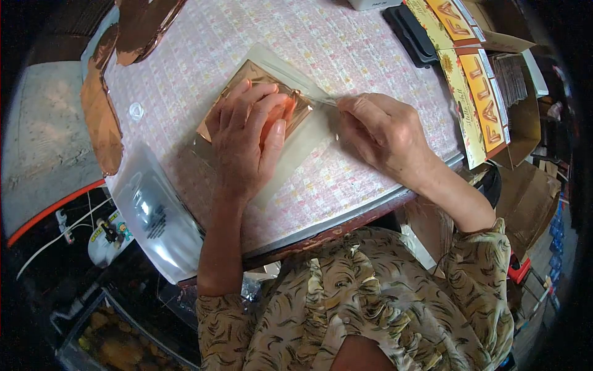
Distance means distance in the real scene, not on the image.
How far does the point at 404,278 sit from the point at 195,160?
365 mm

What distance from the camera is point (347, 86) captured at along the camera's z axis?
0.747ft

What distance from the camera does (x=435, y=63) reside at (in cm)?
17.9

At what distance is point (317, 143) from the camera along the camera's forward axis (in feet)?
0.84

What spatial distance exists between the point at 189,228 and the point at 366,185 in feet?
1.06

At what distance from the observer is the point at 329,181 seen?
273 mm

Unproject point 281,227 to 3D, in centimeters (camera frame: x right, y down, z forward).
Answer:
(-1.8, 6.8, 30.1)

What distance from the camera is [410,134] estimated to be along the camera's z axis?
141 mm

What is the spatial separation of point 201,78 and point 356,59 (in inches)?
9.24

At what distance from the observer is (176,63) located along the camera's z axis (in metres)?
0.23

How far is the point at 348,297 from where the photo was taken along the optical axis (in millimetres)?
208

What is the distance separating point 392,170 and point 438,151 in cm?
14.2

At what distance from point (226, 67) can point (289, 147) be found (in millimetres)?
158

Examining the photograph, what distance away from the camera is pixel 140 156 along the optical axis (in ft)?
0.95

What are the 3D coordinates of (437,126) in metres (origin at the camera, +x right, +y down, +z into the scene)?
(0.222, -0.089, 0.220)

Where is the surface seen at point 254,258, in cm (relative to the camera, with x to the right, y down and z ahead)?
(-6.7, 13.2, 32.0)

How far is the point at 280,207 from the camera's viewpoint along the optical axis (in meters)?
0.29

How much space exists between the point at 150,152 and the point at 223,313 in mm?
313
